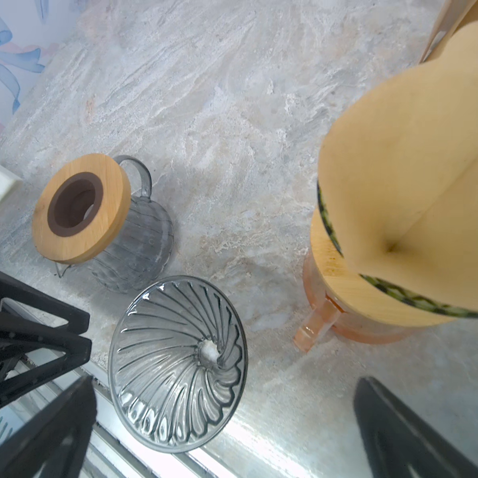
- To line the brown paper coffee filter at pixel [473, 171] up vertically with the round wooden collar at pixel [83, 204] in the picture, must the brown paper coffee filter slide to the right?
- No.
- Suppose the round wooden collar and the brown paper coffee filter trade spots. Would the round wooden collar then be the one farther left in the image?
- No.
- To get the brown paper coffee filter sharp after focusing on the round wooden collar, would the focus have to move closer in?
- Yes.
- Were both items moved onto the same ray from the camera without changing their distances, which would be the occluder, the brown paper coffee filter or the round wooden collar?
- The brown paper coffee filter.
